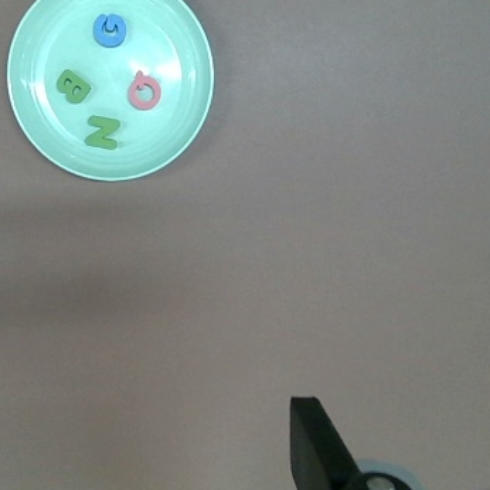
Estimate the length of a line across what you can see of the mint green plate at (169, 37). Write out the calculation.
Physical size ≈ 20.0 cm
Edge pixels: (6, 75), (213, 75)
Size in pixels = 213 − 6 = 207 px
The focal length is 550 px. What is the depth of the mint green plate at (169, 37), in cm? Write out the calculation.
Distance = focal length × physical size / size in pixels = 550 × 20.0 / 207 = 53.1 cm
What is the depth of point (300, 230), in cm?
56.6
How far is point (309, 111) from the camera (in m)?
0.548
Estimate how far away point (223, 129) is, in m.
0.552
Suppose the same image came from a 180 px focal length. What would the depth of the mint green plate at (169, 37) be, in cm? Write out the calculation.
Distance = focal length × physical size / size in pixels = 180 × 20.0 / 207 = 17.4 cm
